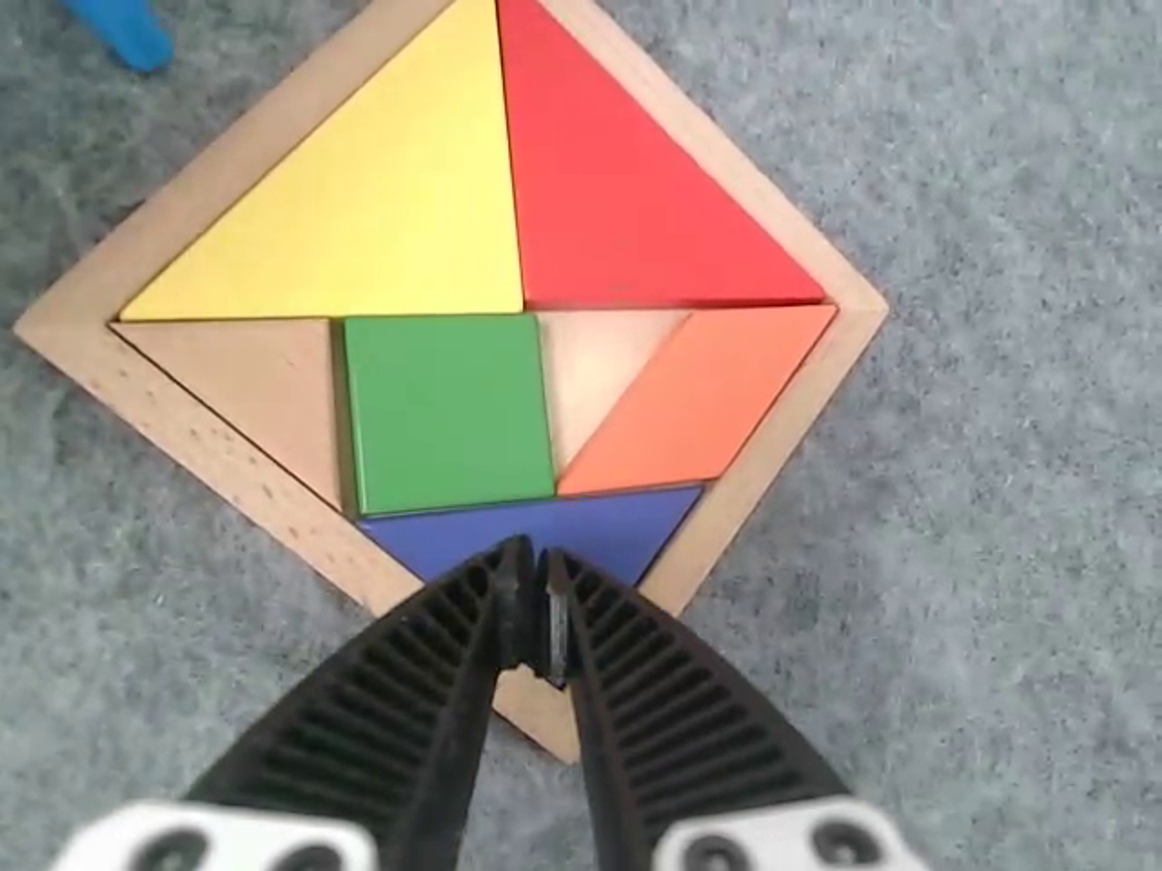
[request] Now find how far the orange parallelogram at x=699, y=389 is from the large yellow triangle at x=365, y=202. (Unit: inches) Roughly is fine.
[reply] 3in
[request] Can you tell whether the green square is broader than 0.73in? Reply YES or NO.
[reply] YES
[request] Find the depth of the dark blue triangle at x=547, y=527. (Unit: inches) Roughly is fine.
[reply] 6in
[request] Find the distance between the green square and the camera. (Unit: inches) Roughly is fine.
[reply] 6in
